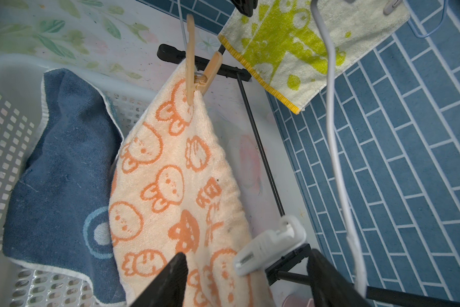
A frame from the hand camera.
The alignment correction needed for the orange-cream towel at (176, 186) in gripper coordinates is 9cm to the left and 4cm down.
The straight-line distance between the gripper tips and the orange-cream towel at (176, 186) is 16cm.
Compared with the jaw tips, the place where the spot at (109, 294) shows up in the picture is lower.
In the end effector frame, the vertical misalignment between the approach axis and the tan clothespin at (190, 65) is 9cm up.
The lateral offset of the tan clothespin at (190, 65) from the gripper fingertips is 7cm to the left.
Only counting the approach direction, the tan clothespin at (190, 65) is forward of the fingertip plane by 17cm.
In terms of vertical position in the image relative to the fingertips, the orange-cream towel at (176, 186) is further up.
